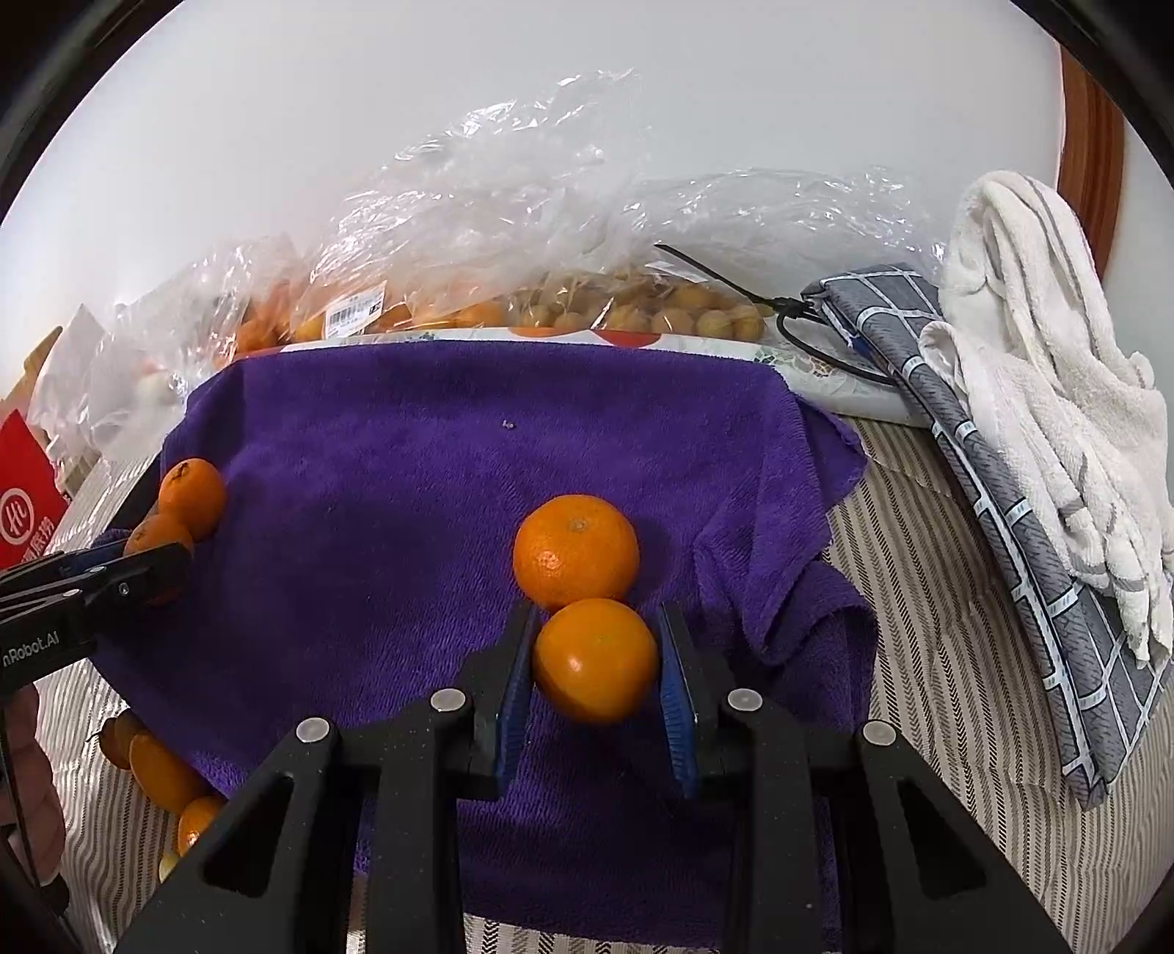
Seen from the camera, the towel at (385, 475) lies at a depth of 193 mm.
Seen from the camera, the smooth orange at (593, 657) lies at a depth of 94 mm.
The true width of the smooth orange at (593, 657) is 28 mm.
